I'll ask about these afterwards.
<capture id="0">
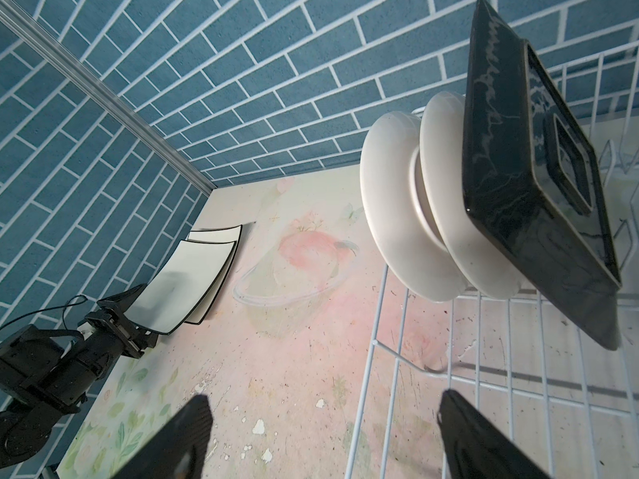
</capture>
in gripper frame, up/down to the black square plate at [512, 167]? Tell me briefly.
Approximately 0.058 metres up.
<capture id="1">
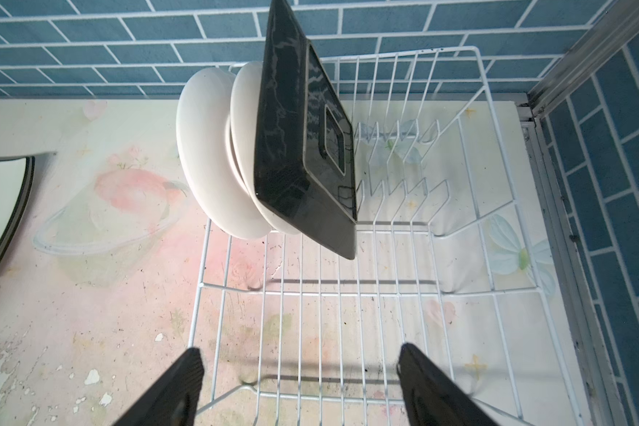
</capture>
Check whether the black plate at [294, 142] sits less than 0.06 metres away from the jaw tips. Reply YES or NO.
NO
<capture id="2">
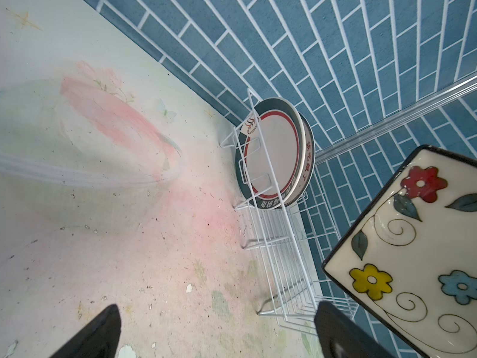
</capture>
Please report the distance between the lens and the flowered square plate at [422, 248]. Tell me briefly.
I'd say 0.272 metres.
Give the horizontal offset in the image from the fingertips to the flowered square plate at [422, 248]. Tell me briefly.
0.277 metres to the right or so.
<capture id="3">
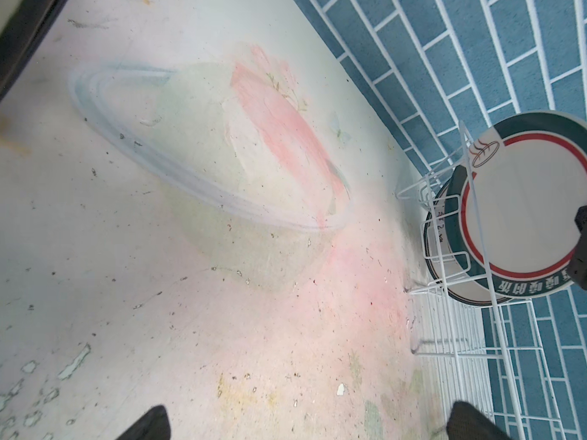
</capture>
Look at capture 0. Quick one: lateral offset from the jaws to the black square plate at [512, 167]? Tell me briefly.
Looks like 0.109 metres to the right.
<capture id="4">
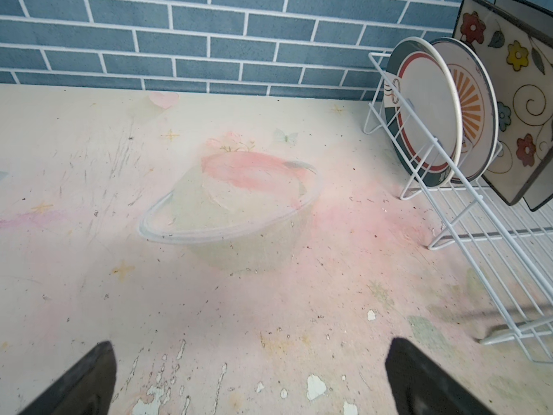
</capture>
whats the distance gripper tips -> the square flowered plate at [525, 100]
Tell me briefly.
My estimate: 0.429 metres.
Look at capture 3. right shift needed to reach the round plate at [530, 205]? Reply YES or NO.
YES
